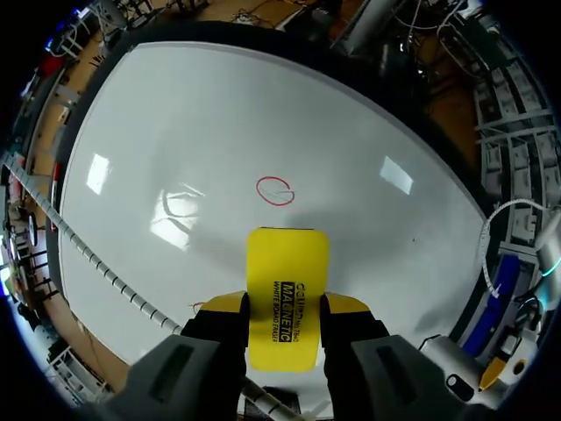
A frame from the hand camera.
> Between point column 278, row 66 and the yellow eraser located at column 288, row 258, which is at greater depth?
Point column 278, row 66, I'd say.
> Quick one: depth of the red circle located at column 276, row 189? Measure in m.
0.180m, roughly.
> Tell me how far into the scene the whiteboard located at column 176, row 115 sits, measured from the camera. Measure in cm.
Somewhere near 16.4cm.
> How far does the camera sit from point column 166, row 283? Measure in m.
Roughly 0.174m from the viewpoint.
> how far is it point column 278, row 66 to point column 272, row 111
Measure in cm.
They're about 7.1cm apart.
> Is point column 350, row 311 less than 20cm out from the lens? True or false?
true
